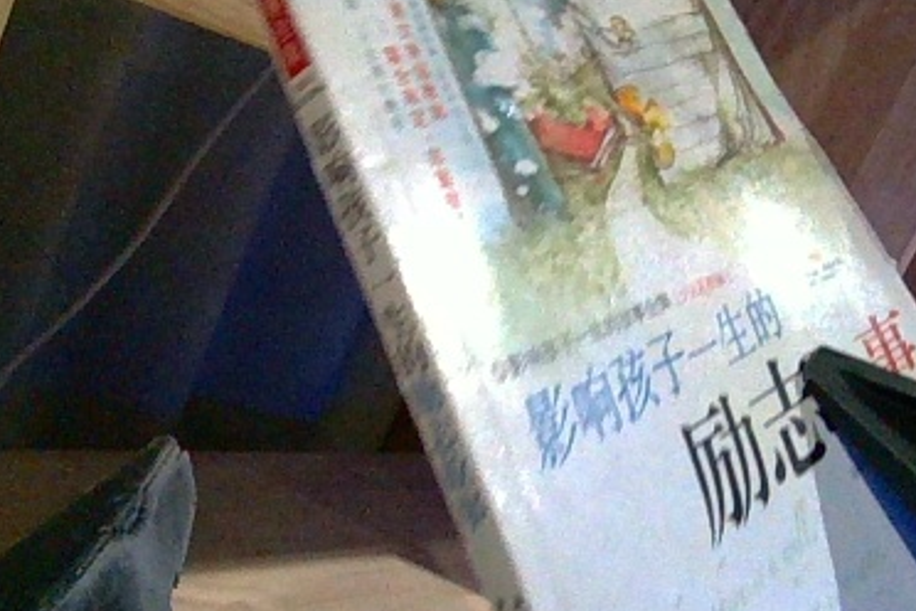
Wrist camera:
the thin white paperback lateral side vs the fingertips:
right
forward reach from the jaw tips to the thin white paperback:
3 inches
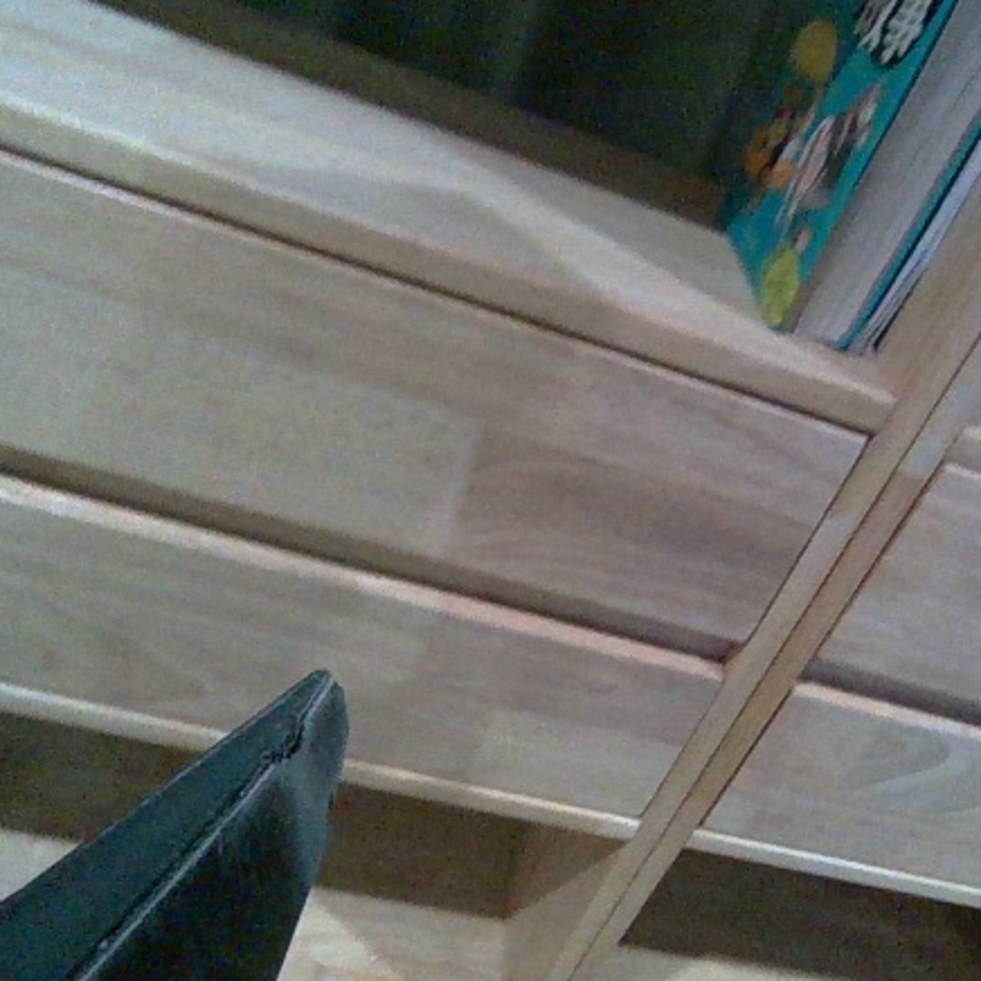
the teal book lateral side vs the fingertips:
right
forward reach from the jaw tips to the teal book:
15 inches
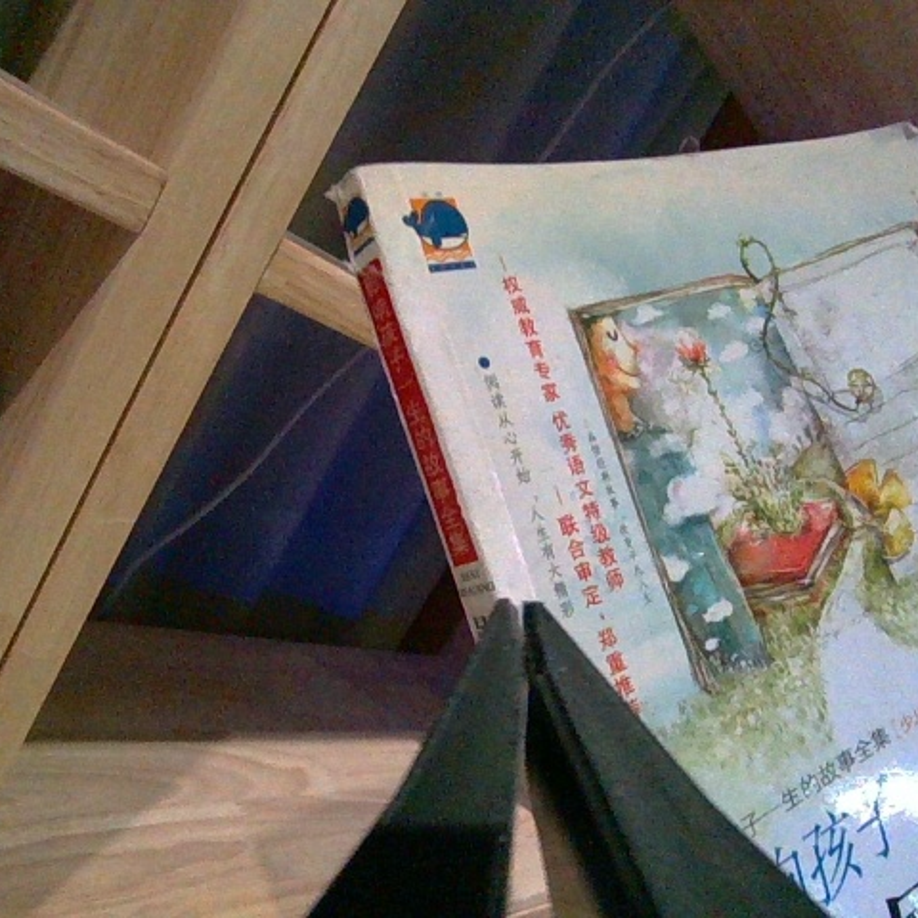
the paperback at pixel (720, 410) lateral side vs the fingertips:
right
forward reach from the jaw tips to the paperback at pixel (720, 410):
2 inches
